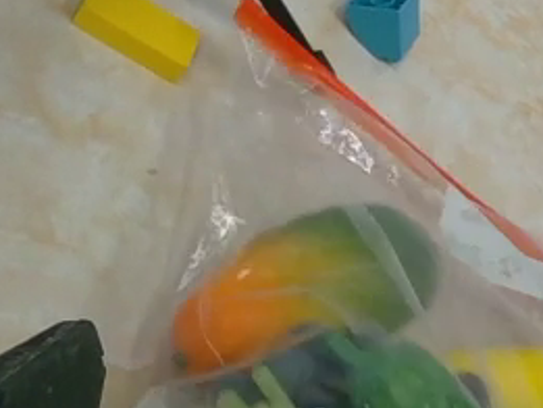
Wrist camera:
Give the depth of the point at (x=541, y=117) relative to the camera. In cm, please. 56.4 cm
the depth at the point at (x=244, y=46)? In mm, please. 440 mm
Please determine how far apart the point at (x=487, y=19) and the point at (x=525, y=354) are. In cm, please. 30.3 cm
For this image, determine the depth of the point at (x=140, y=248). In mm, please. 355 mm
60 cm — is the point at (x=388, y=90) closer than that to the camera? yes
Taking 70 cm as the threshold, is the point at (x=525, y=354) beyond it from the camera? no
